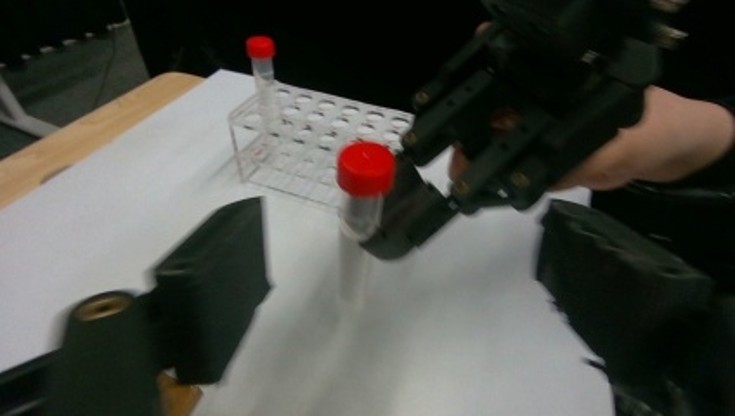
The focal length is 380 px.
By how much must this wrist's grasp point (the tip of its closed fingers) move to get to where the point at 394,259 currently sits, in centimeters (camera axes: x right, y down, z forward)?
(0.2, 1.5, 5.5)

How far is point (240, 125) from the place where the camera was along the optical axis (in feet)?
1.062

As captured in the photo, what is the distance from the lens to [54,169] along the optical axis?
0.396 metres

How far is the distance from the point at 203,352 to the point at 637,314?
0.082 meters

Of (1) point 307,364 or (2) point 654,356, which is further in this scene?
(1) point 307,364

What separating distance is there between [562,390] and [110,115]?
563mm

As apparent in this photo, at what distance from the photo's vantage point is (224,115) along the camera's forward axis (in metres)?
0.457

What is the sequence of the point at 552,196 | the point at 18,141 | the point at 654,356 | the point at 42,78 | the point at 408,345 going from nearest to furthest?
the point at 654,356 < the point at 408,345 < the point at 552,196 < the point at 18,141 < the point at 42,78

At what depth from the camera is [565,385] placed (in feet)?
0.809

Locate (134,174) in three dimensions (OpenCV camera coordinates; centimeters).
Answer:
(-23.0, -3.4, 37.0)

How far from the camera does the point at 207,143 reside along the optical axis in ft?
1.355

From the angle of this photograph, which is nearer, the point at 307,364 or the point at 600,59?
the point at 600,59

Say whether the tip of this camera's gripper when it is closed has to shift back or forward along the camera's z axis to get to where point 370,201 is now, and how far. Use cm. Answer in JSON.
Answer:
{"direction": "forward", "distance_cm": 2.9}

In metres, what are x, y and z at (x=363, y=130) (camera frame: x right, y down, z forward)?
(-0.004, -0.068, 0.330)

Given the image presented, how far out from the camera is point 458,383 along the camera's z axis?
0.244 m

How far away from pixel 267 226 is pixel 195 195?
8.3 cm

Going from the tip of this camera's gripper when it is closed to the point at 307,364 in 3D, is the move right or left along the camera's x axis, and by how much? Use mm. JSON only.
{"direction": "left", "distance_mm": 49}

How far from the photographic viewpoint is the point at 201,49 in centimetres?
133.7

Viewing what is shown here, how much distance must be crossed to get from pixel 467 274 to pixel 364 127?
15.4 cm

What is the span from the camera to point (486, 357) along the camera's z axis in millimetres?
258

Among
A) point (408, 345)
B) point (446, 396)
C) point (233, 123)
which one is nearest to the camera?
point (446, 396)

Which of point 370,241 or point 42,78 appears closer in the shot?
point 370,241

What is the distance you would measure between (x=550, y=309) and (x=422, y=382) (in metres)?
0.120

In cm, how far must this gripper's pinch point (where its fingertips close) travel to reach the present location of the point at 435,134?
7.9

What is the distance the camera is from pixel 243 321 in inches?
3.56

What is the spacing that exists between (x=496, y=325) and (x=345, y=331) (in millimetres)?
111

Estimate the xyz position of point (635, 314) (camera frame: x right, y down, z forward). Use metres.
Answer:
(0.046, 0.018, 0.065)
